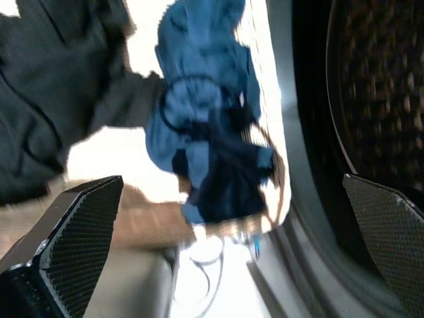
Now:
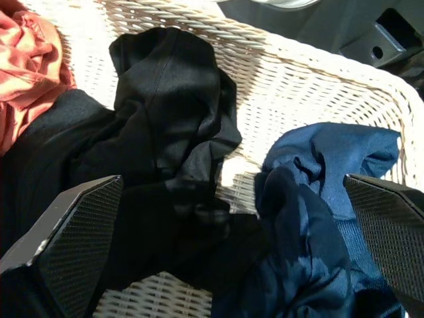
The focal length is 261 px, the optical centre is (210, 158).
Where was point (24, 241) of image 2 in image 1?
on the gripper
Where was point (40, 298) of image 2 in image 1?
on the gripper
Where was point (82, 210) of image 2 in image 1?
on the gripper
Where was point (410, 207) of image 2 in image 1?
on the gripper
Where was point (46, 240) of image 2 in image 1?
on the gripper
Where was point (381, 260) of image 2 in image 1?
on the gripper
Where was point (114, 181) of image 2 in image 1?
on the gripper
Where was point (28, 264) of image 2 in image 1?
on the gripper
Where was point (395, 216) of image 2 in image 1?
on the gripper
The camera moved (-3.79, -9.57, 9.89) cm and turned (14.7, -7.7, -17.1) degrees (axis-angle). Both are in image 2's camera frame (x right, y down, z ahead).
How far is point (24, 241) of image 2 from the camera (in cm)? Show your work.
Same point in image 1: it moves with the camera, so can't triangulate
Depth ≈ 6.4 cm
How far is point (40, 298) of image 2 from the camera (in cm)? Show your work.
Same point in image 1: it moves with the camera, so can't triangulate
Depth ≈ 6.0 cm
